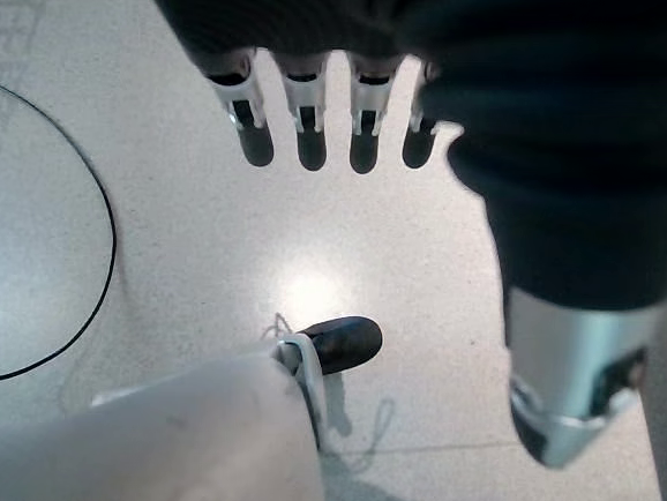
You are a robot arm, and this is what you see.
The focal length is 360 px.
Input: How far is pixel 70,472 from where the picture was taken?
1. 0.065 m
2. 0.031 m
3. 0.015 m
4. 0.137 m
Output: 4
Input: How far is pixel 590,378 from where the picture was taken?
1. 0.145 m
2. 0.296 m
3. 0.071 m
4. 0.602 m
Output: 3
Input: How far is pixel 518,289 from where the picture was taken?
1. 0.039 m
2. 0.021 m
3. 0.137 m
4. 0.073 m
Output: 4
Input: How far is pixel 406,301 from where the picture was taken?
1. 1.499 m
2. 0.904 m
3. 0.546 m
Output: 3
Input: How far is pixel 244,412 from where the picture was taken?
1. 0.194 m
2. 0.095 m
3. 0.397 m
Output: 1
Input: How far is pixel 416,342 from where the picture was taken?
1. 0.526 m
2. 0.783 m
Output: 1
